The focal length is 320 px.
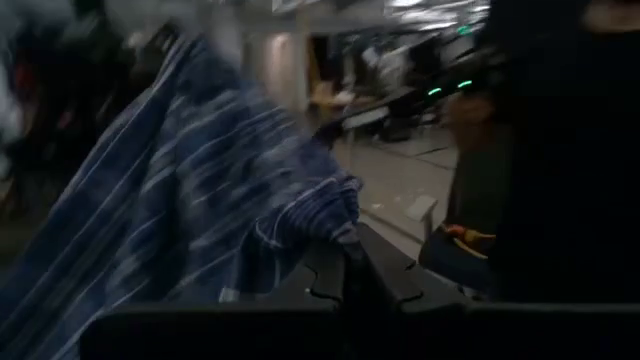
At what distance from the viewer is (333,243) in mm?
87

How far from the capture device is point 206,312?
36 mm

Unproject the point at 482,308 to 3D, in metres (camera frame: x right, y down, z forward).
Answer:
(0.018, 0.014, 0.036)

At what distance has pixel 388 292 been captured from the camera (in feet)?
0.207

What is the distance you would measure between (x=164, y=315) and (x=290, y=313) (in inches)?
0.54

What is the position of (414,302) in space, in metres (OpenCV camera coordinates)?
(0.016, 0.021, 0.057)

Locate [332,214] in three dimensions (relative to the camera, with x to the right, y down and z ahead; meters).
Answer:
(0.003, 0.010, 0.108)

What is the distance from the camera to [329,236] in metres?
0.092

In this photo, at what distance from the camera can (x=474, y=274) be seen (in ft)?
3.927

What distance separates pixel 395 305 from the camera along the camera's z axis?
0.195 feet

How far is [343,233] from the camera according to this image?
0.093 m

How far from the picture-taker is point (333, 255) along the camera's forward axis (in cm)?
7.9

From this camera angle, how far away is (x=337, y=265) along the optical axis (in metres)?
0.074
